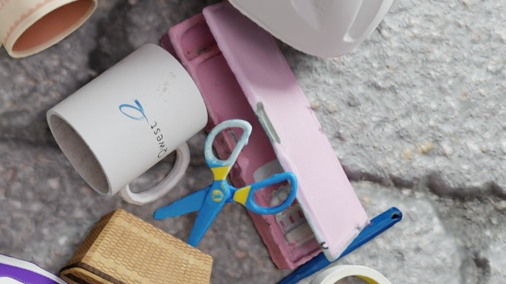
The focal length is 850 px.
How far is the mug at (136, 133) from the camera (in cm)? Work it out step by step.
Edges: (77, 172), (199, 89)
Physical size ≈ 11.8 cm
Size in the image = √((199 − 77)² + (172 − 89)²) = 148 px
Distance = focal length × physical size / size in the image = 850 × 11.8 / 148 = 67.8 cm
